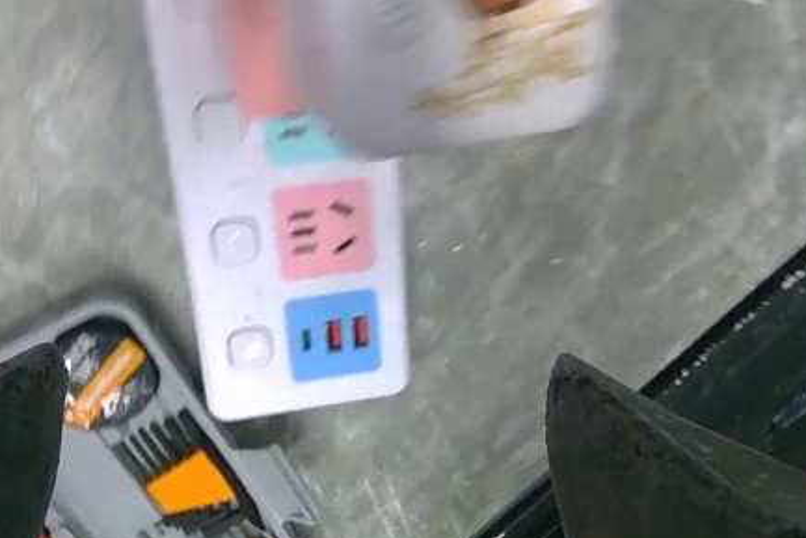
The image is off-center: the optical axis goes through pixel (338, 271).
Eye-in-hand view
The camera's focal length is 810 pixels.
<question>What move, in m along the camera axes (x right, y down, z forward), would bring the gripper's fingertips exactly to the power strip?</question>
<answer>[-0.011, -0.039, 0.129]</answer>
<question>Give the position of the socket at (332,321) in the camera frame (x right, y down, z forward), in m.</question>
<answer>[-0.002, 0.019, 0.300]</answer>
